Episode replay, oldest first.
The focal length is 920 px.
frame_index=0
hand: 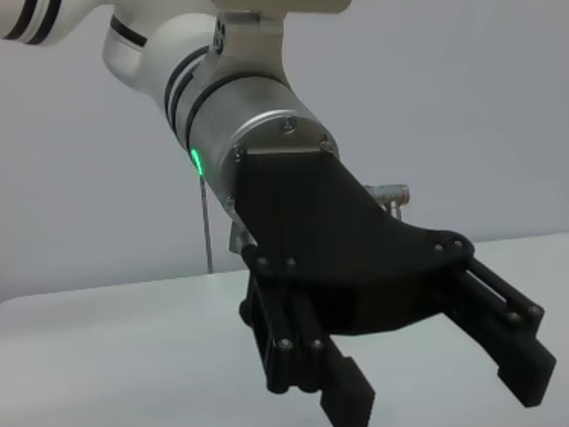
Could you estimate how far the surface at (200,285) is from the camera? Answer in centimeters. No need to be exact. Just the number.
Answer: 86
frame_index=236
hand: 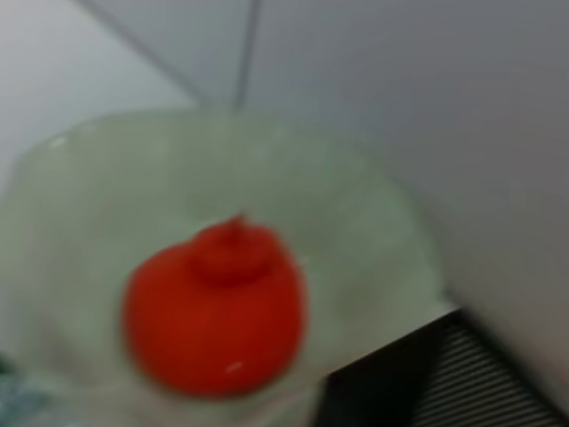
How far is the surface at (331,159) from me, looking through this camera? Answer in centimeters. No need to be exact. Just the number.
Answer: 52
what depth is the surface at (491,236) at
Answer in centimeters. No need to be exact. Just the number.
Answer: 48
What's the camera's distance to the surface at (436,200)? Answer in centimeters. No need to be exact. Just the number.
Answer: 50
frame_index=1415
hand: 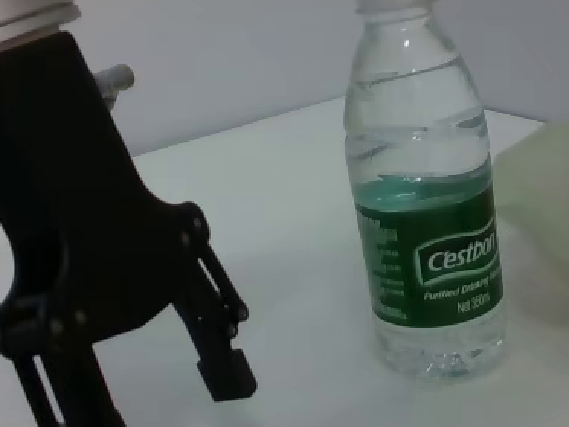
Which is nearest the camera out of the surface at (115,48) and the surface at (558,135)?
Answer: surface at (558,135)
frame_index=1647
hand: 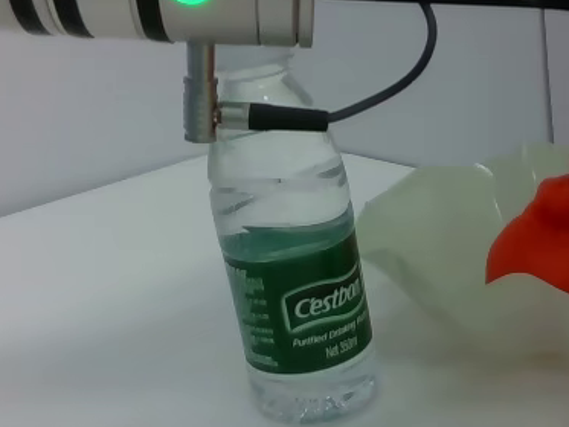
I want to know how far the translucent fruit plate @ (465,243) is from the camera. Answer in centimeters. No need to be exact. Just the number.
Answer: 54
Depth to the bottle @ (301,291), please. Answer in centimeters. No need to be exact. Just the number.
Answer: 39
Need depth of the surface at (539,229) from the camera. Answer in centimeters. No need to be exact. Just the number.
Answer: 44
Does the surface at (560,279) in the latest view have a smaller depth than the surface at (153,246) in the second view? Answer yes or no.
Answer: Yes.
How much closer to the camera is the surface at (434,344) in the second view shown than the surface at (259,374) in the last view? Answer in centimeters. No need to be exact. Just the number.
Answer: 6
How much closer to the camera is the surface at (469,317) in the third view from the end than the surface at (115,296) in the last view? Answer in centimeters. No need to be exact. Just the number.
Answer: 27
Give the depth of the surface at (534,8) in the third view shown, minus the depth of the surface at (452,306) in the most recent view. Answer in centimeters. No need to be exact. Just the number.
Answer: 29
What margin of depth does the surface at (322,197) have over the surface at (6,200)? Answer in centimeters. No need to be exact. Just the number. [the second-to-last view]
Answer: 38
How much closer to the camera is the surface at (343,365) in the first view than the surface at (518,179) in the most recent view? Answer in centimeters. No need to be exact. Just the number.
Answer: 23
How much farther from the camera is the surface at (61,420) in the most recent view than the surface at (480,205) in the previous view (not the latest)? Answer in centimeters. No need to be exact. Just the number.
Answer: 9
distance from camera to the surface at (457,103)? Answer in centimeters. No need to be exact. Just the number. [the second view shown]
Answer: 47
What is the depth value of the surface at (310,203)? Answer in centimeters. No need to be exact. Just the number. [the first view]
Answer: 38
